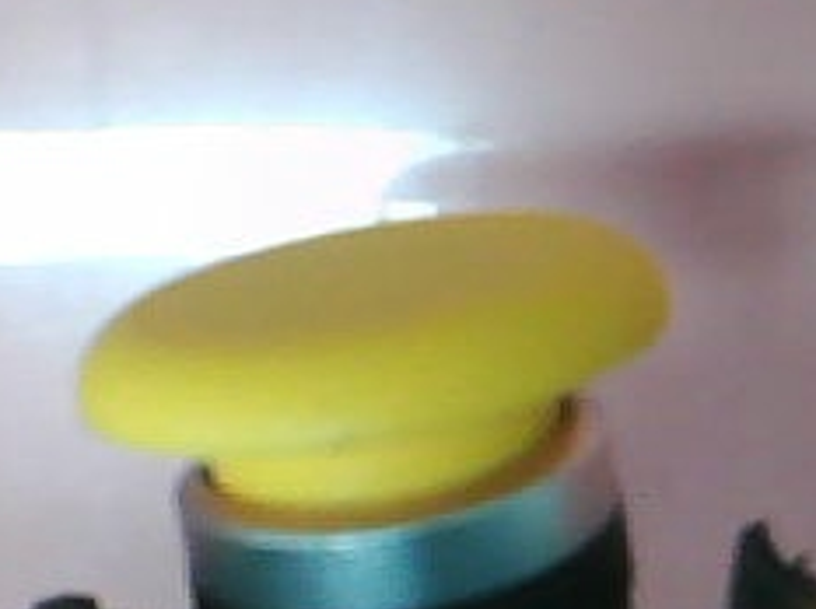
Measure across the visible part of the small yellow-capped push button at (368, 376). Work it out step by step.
Physical size ≈ 3.7 cm
Opposite edges: (102, 432), (664, 314)
Apparent size = √((664 − 102)² + (432 − 314)²) = 574 px
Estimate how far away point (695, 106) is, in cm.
20.1
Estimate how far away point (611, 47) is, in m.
0.201
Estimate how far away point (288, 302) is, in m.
0.111
